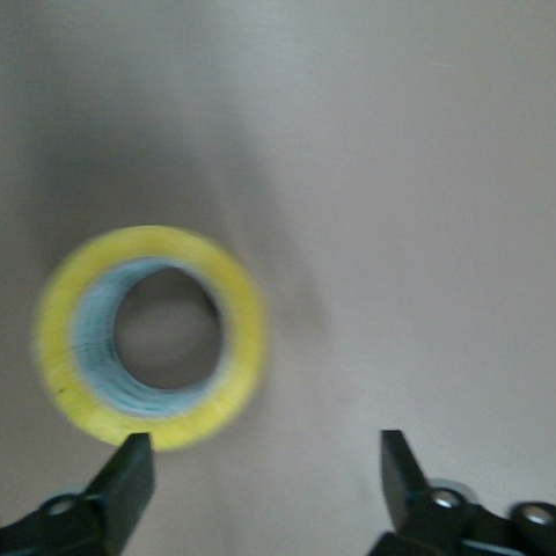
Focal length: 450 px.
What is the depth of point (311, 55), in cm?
27.1
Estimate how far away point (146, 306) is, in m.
0.259
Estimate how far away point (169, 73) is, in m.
0.264
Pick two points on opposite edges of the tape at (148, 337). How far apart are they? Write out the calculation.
Actual size ≈ 11.1 cm
Edge pixels: (37, 323), (264, 350)
Size in pixels = √((264 - 37)² + (350 - 323)²) = 229 px
